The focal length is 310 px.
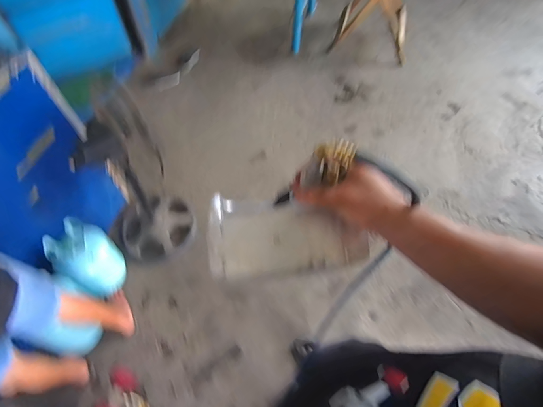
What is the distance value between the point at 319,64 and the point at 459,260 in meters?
2.293

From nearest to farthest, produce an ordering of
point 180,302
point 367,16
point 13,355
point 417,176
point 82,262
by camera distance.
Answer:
point 13,355
point 82,262
point 180,302
point 417,176
point 367,16

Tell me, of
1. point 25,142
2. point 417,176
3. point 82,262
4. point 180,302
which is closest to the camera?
point 25,142

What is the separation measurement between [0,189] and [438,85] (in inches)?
100.75

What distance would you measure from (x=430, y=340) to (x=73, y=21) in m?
2.795

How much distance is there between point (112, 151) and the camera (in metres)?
1.181

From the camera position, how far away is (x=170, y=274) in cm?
156.7

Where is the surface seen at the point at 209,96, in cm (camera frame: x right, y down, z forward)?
(-51.9, -88.1, 252.6)

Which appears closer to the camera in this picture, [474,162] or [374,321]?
[374,321]

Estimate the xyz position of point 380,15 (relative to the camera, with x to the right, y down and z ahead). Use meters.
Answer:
(0.744, -1.300, 2.221)

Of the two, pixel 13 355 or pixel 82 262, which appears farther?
pixel 82 262

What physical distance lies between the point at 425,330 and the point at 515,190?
108.1 centimetres

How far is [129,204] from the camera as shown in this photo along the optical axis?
1744 millimetres

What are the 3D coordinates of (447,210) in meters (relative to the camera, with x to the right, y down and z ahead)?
(1.014, 0.038, 1.900)

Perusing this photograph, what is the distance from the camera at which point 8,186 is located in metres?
1.039

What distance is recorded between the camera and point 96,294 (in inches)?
52.95

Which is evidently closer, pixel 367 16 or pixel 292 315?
pixel 292 315

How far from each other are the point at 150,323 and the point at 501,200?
2.026 meters

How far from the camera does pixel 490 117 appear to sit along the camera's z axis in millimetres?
2263

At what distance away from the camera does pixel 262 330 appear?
4.758ft

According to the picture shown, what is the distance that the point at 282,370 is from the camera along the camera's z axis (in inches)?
53.12

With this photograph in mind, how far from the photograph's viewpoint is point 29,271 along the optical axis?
91.2cm

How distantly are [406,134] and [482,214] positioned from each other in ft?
2.155
